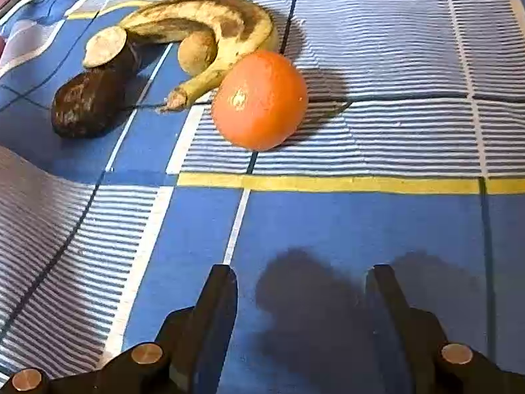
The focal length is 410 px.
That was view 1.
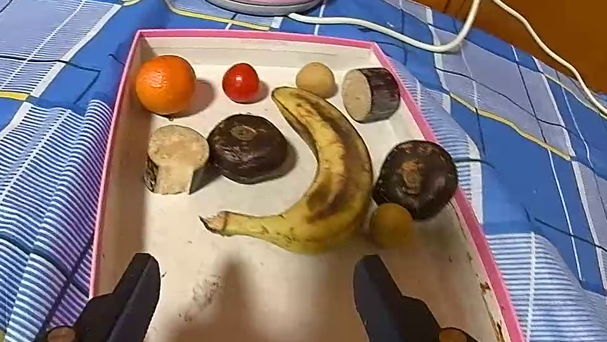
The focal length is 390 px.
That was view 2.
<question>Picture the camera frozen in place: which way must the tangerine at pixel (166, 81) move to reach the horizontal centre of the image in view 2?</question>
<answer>Right.</answer>
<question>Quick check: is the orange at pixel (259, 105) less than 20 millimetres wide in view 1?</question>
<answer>No.</answer>
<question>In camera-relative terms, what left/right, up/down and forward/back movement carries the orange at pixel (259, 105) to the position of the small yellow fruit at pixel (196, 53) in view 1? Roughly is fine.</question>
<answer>Left by 39 millimetres, up by 36 millimetres, forward by 51 millimetres.</answer>
